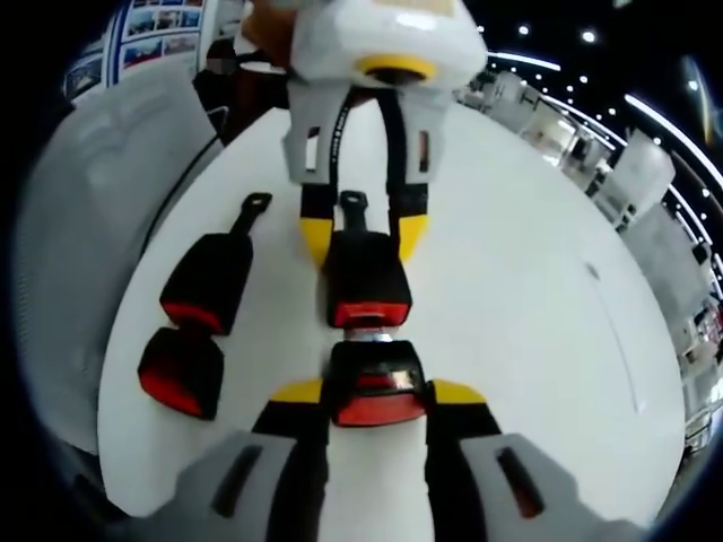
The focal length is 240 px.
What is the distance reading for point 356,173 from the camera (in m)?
0.287

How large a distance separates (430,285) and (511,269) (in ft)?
0.365

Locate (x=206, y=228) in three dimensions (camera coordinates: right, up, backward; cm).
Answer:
(-15.6, 4.6, -18.7)

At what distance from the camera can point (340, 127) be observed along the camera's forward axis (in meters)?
0.120

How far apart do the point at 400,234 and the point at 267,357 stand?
12.1cm

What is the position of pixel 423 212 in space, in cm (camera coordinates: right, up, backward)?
(3.7, 4.4, -15.8)

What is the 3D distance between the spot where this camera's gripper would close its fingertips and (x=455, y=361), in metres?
0.064

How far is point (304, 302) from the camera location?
0.163m

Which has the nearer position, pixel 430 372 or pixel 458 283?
pixel 430 372

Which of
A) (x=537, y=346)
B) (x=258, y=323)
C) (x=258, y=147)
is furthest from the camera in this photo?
(x=258, y=147)

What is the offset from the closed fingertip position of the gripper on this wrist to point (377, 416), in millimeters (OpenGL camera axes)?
(0, -10, 17)

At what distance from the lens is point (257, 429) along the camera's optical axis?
0.201ft

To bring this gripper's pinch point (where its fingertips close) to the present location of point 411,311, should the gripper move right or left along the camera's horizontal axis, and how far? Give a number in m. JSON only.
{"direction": "right", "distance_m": 0.028}

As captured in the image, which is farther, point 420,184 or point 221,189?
point 221,189

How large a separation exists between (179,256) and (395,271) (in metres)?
0.187

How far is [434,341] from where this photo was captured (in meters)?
0.162

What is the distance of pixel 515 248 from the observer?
25.6 cm

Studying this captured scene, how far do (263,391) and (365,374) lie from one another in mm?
64

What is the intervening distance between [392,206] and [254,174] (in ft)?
0.661

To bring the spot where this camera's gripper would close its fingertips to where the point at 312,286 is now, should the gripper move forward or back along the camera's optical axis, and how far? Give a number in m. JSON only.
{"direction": "forward", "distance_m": 0.047}

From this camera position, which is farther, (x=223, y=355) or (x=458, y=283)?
(x=458, y=283)

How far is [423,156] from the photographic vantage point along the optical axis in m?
0.136

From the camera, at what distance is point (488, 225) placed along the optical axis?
10.76 inches

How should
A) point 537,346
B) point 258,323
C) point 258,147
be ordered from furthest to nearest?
1. point 258,147
2. point 537,346
3. point 258,323

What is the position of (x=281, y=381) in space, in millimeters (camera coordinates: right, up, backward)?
(-52, -62, -127)

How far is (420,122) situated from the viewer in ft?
0.391

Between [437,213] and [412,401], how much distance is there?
21.2cm
